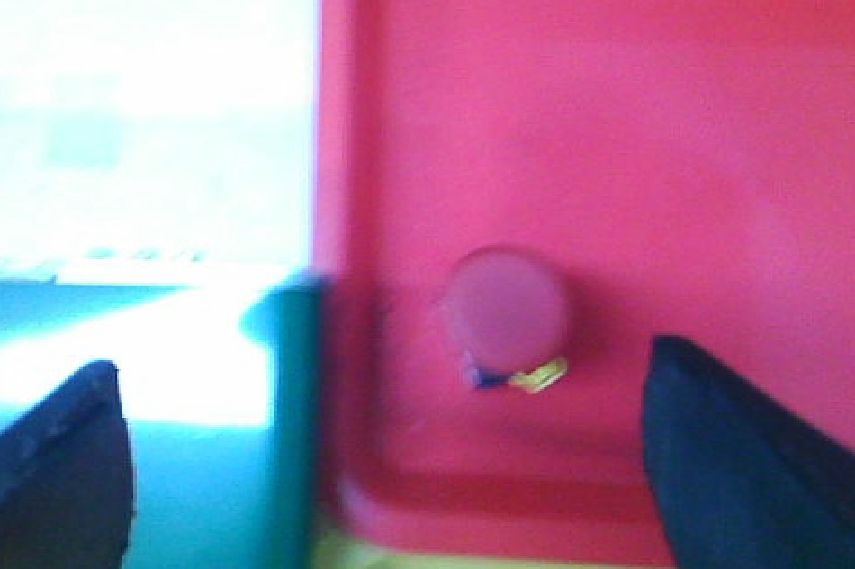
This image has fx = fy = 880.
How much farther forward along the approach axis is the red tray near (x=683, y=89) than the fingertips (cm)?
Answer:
23.9 centimeters.
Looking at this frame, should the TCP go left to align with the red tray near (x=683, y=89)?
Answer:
No.
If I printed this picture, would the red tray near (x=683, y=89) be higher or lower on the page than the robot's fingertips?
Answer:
Higher.
